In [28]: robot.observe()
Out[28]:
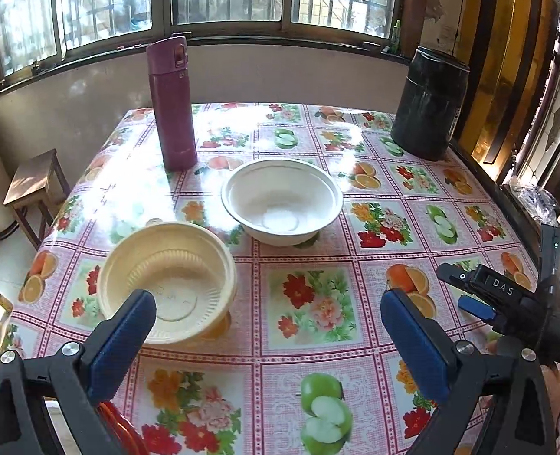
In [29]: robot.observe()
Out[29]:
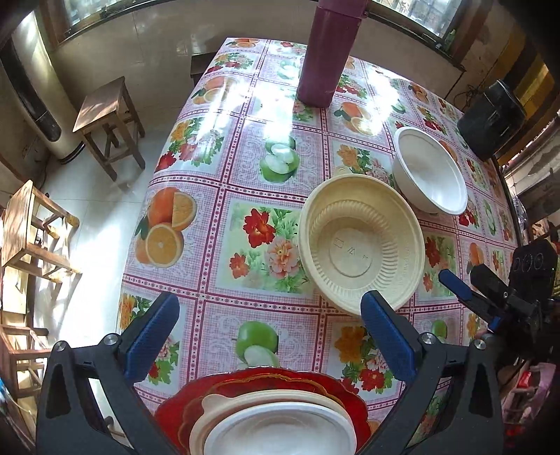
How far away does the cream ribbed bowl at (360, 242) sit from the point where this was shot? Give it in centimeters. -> 24 centimeters
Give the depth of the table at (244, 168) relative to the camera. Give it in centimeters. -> 25 centimeters
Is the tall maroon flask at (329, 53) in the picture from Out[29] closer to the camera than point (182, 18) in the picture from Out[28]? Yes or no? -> yes
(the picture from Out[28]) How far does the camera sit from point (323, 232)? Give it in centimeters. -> 36 centimeters
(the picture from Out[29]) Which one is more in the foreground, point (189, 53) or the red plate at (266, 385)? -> the red plate at (266, 385)
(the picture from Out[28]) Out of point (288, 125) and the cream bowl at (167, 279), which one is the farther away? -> point (288, 125)
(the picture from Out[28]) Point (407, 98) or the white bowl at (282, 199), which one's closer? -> the white bowl at (282, 199)
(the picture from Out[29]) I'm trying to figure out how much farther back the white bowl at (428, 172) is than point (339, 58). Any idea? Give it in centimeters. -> 6 centimeters
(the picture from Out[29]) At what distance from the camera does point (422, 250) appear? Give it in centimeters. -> 19 centimeters
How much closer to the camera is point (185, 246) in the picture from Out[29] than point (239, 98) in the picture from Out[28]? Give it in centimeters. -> 98 centimeters
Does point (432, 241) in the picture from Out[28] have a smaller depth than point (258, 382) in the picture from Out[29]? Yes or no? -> no
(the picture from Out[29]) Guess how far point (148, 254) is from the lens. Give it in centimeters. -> 20 centimeters
